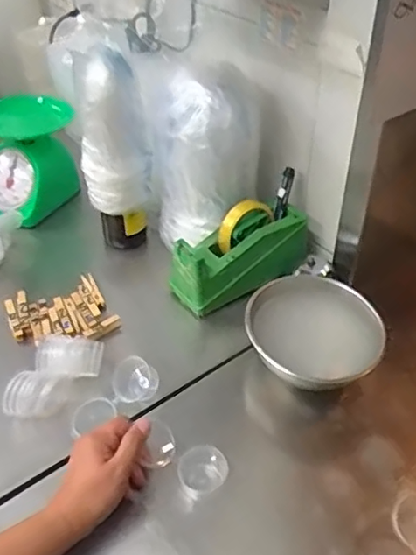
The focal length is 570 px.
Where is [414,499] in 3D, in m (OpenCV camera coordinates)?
(0.208, 0.222, 0.571)

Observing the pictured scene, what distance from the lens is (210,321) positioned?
84.8 cm

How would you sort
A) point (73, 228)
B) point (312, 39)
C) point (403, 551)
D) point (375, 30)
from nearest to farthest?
point (403, 551) < point (375, 30) < point (312, 39) < point (73, 228)

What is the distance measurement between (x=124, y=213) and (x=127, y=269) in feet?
0.340

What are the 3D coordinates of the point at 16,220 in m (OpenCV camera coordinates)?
(-0.307, -0.093, 0.928)

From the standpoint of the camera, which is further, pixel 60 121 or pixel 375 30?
pixel 60 121

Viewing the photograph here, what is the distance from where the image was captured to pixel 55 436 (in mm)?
670

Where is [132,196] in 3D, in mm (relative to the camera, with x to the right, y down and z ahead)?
(-116, -125, 874)

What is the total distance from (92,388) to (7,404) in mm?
93

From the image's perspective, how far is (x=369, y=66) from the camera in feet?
2.182

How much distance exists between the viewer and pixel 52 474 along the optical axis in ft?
2.034

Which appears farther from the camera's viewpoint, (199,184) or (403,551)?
(199,184)

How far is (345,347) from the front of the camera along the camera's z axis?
66.1 cm

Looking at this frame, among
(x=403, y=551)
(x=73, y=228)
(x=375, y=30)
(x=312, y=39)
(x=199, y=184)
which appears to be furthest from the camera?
(x=73, y=228)

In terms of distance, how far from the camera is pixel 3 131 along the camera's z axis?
97.9 centimetres

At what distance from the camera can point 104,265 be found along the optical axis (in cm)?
94.4

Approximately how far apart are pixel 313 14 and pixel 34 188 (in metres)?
0.564

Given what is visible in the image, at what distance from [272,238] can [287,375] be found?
0.230m

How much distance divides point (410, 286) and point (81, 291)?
50.7 cm

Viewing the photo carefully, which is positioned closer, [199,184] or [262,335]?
[262,335]

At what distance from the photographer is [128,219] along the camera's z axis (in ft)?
2.956

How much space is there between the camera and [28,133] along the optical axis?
991 mm

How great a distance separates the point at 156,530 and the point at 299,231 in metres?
0.446
